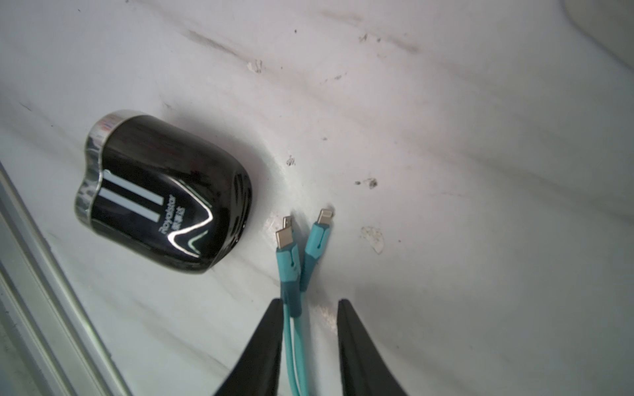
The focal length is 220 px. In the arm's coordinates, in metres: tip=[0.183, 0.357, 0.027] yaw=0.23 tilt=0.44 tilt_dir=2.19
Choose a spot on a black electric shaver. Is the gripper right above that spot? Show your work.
Black electric shaver: pixel (163, 194)
Where the gripper would land: (316, 297)
Gap right in the picture ~ -0.054 m
Gap up in the picture ~ 0.049 m
Picture right, in the arm's axes = (cos(yaw), sin(yaw)) = (cos(0.23), sin(0.23)) = (0.974, 0.228)
Picture up, in the arm's axes = (-sin(yaw), cos(yaw)) = (-0.228, 0.974)
Move = gap right * picture right + gap up * picture up = -0.054 * (0.974, 0.228) + 0.049 * (-0.228, 0.974) = (-0.064, 0.035) m
Goal = tip + move = (0.183, 0.357) + (-0.064, 0.035) = (0.119, 0.392) m
Distance to move = sqrt((-0.064)**2 + 0.035**2) = 0.073 m
Lined up (within 0.02 m)? 0.073 >= 0.02, so no
